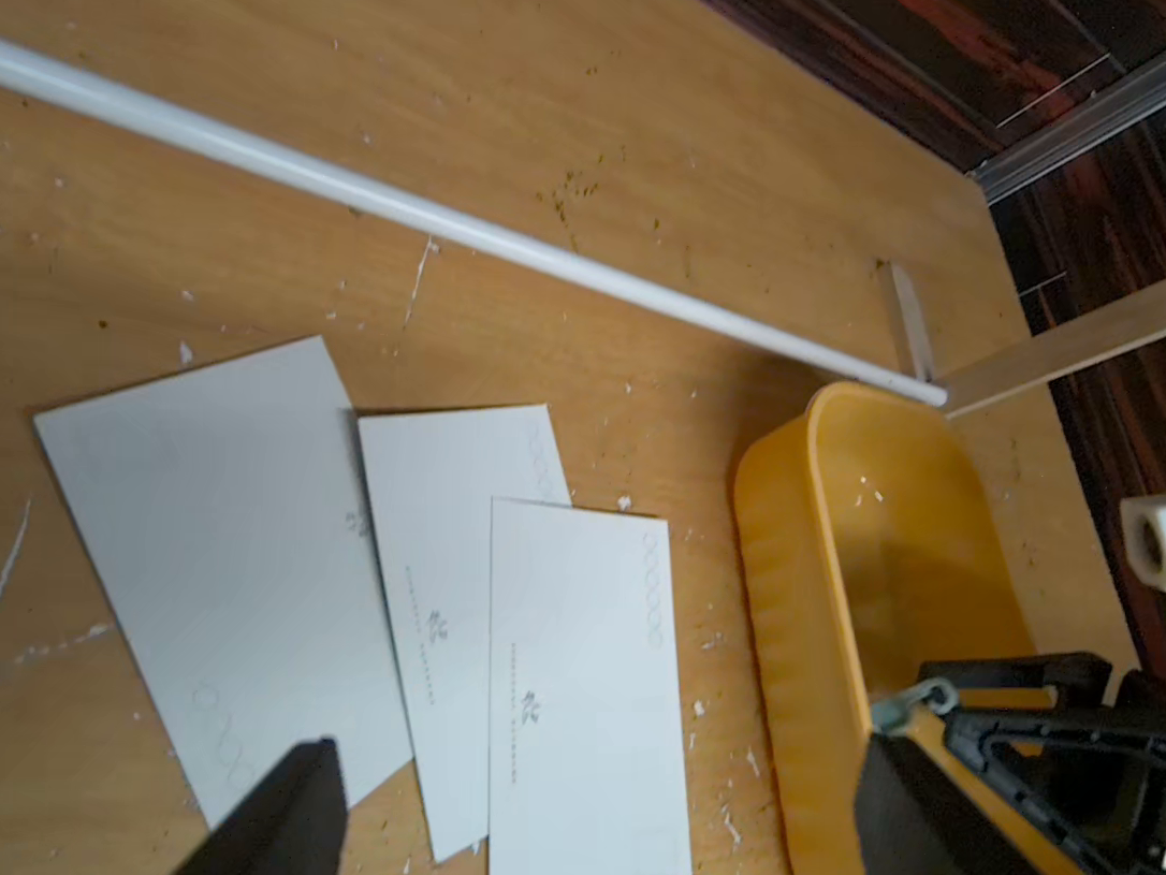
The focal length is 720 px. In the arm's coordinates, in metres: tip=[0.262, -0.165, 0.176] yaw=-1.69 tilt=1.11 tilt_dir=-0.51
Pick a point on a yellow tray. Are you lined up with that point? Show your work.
Yellow tray: at (874, 563)
Where the gripper would land if it went straight down: (240, 789)
Gap right in the image: about 0.327 m
Gap up in the image: about 0.112 m
Image right, in the arm's axes = (cos(yaw), sin(yaw)) = (cos(-1.69), sin(-1.69)) = (-0.119, -0.993)
Image up, in the arm's axes = (-sin(yaw), cos(yaw)) = (0.993, -0.119)
Move = gap right * image right + gap up * image up = 0.327 * (-0.119, -0.993) + 0.112 * (0.993, -0.119) = (0.072, -0.338) m
Target = tip + move = (0.262, -0.165) + (0.072, -0.338) = (0.334, -0.503) m
Length of the move = sqrt(0.072^2 + (-0.338)^2) = 0.346 m
Lined up (within 0.02 m)? 0.346 >= 0.02, so no
